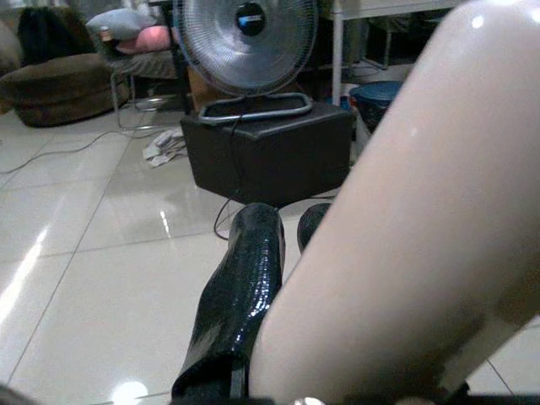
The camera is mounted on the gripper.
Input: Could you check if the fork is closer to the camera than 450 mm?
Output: Fork not found
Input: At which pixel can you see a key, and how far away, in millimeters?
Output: Not found
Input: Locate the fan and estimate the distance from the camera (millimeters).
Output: x=245, y=33, 977 mm
